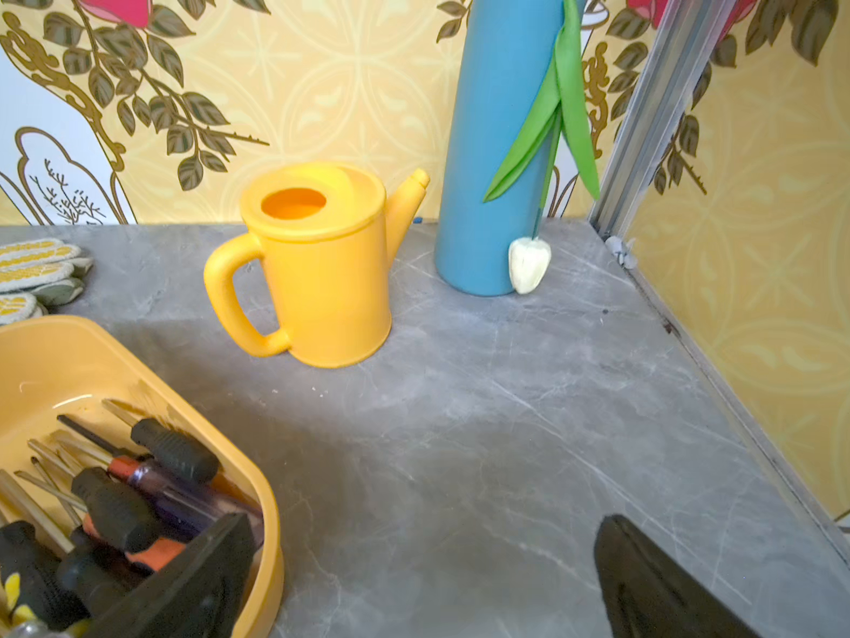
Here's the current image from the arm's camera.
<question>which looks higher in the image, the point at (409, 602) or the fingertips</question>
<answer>The fingertips.</answer>
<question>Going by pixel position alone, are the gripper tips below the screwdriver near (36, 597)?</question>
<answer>No.</answer>
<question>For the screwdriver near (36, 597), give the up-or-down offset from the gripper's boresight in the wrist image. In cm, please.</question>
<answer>Down: 9.0 centimetres.</answer>
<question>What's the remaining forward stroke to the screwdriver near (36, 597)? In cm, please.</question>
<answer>3.3 centimetres.</answer>
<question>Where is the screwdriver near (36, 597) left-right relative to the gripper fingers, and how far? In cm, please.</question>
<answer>Left: 17.2 centimetres.</answer>
